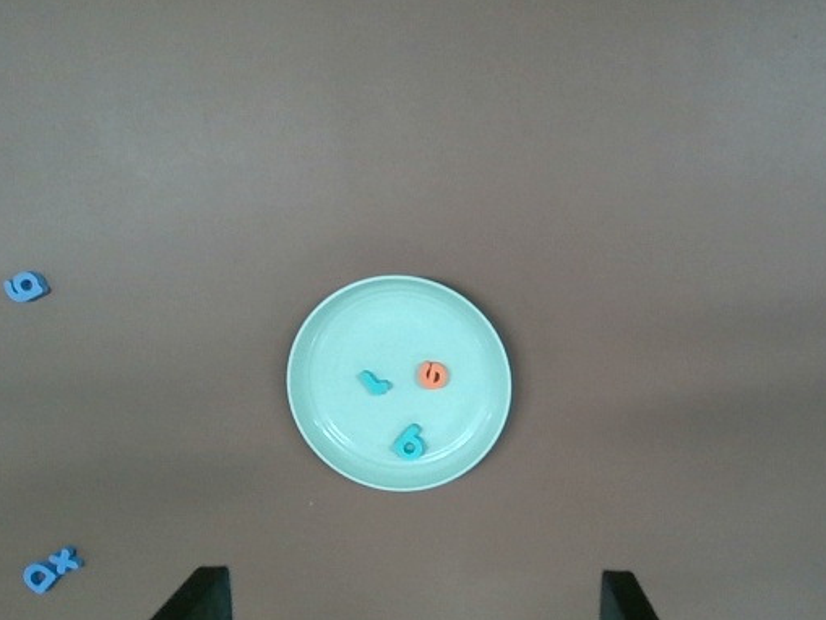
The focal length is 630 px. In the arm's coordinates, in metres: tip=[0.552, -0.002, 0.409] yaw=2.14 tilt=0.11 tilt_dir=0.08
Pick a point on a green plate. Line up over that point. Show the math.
Green plate: at (330, 403)
Going straight down, the gripper lands at: (469, 329)
Offset right in the picture ≈ -0.129 m
Offset up in the picture ≈ -0.070 m
Picture right, in the arm's axes = (cos(yaw), sin(yaw)) = (cos(2.14), sin(2.14)) = (-0.539, 0.842)
Picture up, in the arm's axes = (-sin(yaw), cos(yaw)) = (-0.842, -0.539)
Move = offset right · picture right + offset up · picture up = -0.129 · (-0.539, 0.842) + (-0.070) · (-0.842, -0.539) = (0.128, -0.071) m
Target = tip + move = (0.552, -0.002) + (0.128, -0.071) = (0.680, -0.073) m
Length of the move = √(0.128² + (-0.071)²) = 0.146 m
Already lined up (within 0.02 m)? 0.146 ≥ 0.02, so no
